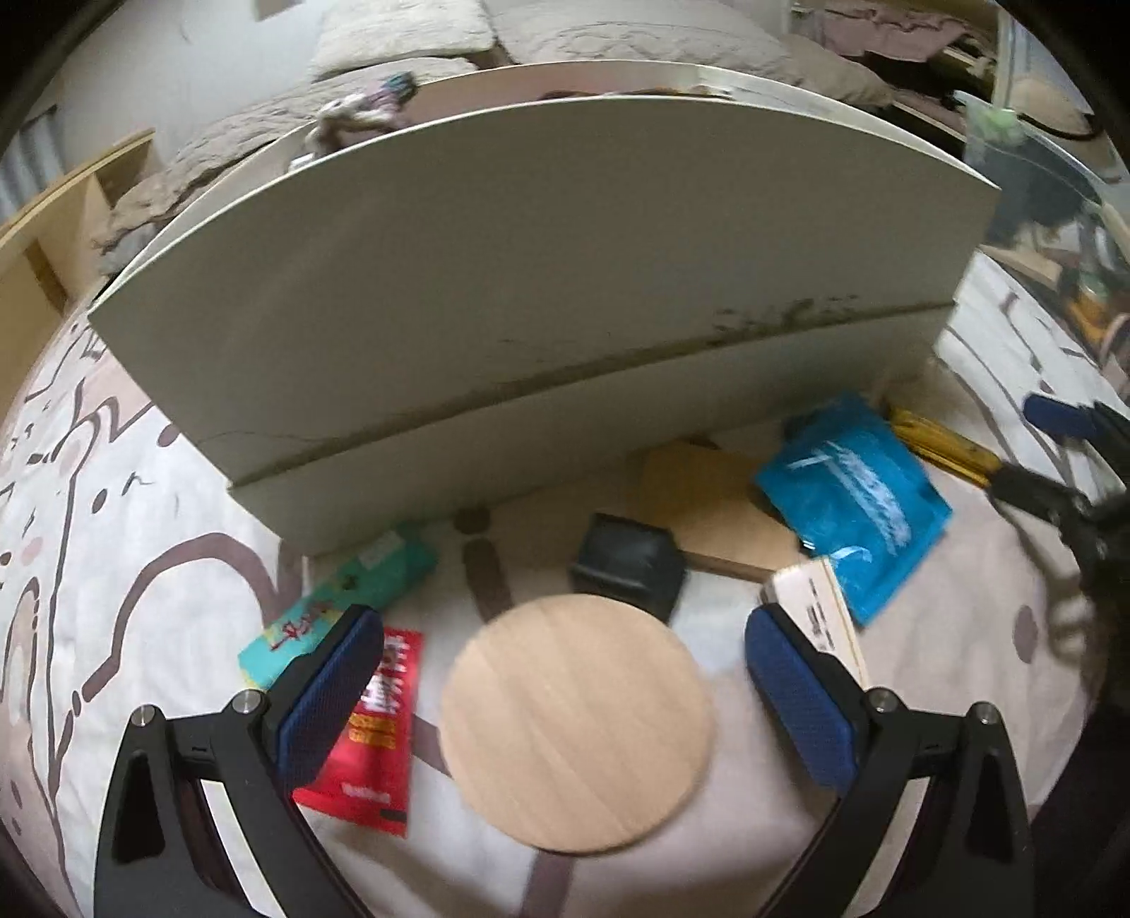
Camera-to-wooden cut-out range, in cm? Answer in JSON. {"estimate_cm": 13.2}
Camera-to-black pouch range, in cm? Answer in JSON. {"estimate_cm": 10.6}
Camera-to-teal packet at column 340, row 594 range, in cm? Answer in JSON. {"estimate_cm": 12.2}
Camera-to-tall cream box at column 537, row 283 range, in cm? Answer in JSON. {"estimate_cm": 8.5}
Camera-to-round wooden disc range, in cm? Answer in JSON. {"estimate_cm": 9.1}
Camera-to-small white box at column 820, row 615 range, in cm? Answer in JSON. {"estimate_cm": 10.3}
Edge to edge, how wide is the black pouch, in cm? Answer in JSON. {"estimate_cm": 2.2}
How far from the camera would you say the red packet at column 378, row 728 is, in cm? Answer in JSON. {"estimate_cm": 10.3}
